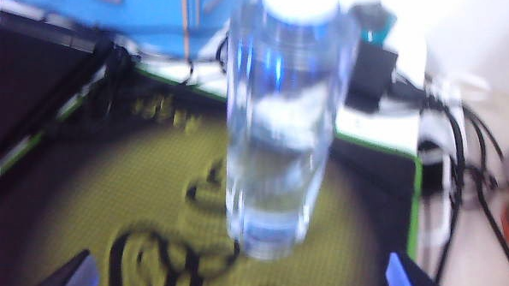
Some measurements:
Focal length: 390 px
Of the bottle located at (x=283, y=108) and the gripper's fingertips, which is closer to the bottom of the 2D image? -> The gripper's fingertips.
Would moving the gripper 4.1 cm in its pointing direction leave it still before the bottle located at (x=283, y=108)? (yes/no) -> Yes.
